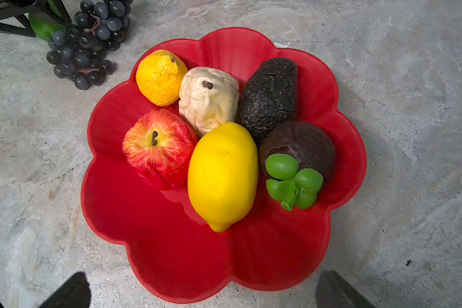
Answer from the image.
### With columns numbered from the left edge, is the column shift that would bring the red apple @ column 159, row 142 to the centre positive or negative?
positive

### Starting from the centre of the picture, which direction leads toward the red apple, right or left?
left

